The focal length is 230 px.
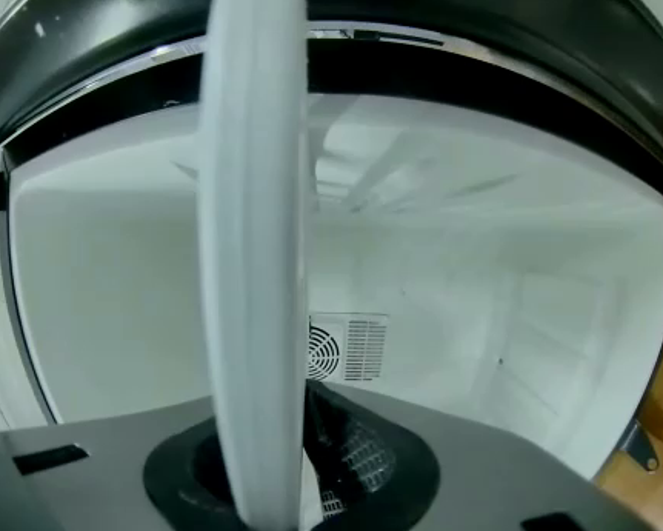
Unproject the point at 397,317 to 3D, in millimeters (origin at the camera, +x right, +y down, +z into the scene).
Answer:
(81, 63, 279)

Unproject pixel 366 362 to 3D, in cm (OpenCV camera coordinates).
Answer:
(4.7, 12.2, 28.5)

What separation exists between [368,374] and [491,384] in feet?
0.55

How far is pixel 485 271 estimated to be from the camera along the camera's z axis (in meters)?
0.27

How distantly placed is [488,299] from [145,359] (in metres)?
0.43

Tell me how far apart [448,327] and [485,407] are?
0.13m

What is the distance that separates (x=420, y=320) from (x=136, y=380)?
1.180ft

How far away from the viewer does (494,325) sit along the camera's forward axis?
0.27 meters

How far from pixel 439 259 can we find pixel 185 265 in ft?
0.92

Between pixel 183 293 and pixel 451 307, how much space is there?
309 mm

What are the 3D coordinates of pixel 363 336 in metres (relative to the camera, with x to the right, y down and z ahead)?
(0.041, 0.086, 0.280)

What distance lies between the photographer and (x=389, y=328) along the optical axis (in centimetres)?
28.0

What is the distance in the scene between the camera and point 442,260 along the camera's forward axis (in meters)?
0.27

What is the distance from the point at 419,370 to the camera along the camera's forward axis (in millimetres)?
289

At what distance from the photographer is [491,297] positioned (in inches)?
10.80

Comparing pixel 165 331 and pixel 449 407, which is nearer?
pixel 165 331

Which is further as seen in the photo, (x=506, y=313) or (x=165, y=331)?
(x=506, y=313)

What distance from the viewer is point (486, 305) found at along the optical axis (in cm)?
27.8

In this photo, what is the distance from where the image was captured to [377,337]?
28.1 centimetres

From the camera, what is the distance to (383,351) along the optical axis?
284 mm
